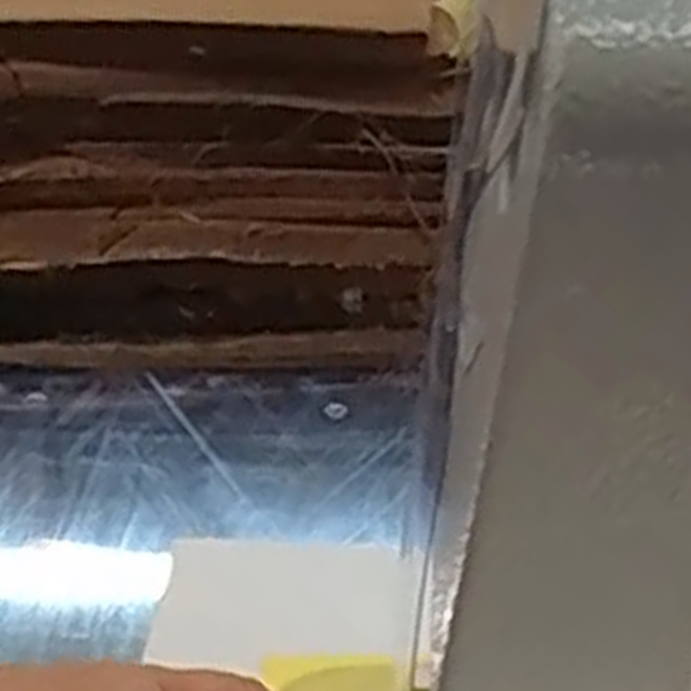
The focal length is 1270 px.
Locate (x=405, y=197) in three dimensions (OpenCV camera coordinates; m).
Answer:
(0.027, -0.066, 0.568)

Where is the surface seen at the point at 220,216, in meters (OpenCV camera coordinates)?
(-0.055, -0.057, 0.567)

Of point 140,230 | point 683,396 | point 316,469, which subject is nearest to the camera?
point 683,396

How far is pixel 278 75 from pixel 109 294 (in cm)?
12.3

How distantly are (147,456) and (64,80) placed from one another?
194mm

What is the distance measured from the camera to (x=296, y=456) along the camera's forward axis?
1.549 ft

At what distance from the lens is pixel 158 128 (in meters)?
0.573

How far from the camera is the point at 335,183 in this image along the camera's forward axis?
1.869 ft

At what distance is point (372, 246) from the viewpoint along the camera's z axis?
56.9 centimetres

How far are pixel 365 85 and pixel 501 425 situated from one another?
479 mm

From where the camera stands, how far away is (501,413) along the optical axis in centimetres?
10.9

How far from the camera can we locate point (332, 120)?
1.877 ft

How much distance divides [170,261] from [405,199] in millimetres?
108

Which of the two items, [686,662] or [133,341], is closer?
[686,662]

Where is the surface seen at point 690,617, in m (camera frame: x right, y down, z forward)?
(0.032, 0.025, 0.116)

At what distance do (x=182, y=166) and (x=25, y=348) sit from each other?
0.106 meters

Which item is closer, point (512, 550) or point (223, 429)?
point (512, 550)

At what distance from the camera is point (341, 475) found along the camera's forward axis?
0.463 m

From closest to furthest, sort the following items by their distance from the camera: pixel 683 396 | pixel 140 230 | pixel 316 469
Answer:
1. pixel 683 396
2. pixel 316 469
3. pixel 140 230

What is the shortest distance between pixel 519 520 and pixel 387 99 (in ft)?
1.569

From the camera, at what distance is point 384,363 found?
601 mm

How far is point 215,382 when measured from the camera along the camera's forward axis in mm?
516

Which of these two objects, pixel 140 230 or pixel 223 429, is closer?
pixel 223 429
